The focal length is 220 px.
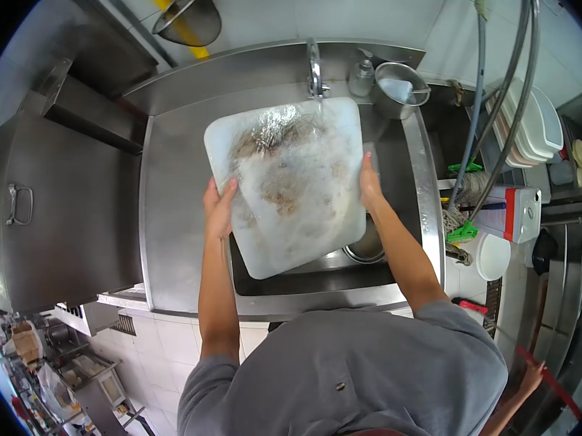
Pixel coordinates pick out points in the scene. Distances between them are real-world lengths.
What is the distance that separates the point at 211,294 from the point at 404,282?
38.6cm

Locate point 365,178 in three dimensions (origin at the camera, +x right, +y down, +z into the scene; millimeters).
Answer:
(172, -93, 496)

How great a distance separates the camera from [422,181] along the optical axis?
0.53m

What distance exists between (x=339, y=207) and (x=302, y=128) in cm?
21.7

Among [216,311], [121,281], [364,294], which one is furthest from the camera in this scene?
[121,281]

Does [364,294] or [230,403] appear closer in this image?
[230,403]

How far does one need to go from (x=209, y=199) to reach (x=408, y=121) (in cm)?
57.5

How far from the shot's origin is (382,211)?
0.46 meters

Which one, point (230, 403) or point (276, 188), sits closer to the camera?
point (230, 403)

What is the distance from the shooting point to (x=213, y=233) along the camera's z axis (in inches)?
17.06

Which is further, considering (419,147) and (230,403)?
(419,147)

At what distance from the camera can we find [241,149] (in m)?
0.41

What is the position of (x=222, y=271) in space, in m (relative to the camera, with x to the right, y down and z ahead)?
(-0.140, 0.108, 0.431)

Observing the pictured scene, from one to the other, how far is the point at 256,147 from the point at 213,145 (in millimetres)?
84

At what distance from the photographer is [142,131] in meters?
0.62

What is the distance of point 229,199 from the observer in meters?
0.43

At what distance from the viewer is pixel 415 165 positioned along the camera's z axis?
1.766 feet

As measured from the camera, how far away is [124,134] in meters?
0.56

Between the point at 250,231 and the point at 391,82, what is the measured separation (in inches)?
21.65

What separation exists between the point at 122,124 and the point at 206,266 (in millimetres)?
590

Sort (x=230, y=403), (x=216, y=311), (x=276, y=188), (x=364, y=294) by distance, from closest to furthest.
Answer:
1. (x=230, y=403)
2. (x=216, y=311)
3. (x=276, y=188)
4. (x=364, y=294)

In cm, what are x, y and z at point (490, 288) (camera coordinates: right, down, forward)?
(157.5, 55.4, 116.5)

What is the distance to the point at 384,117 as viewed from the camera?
0.59 m
